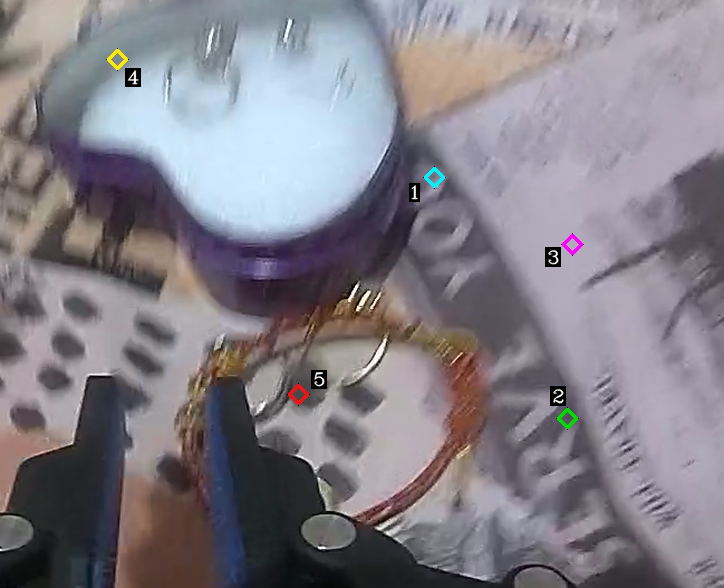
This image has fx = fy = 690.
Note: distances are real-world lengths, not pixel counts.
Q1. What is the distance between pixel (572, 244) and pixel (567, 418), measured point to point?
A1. I get 0.046 m.

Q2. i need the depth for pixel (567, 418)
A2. 0.153 m from the camera.

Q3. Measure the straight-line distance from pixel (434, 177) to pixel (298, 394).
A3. Somewhere around 0.071 m.

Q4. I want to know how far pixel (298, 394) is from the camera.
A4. Looks like 0.158 m.

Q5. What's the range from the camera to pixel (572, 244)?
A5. Around 0.175 m.

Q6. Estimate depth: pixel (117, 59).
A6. Somewhere near 0.182 m.

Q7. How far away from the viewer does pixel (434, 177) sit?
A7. About 0.188 m from the camera.

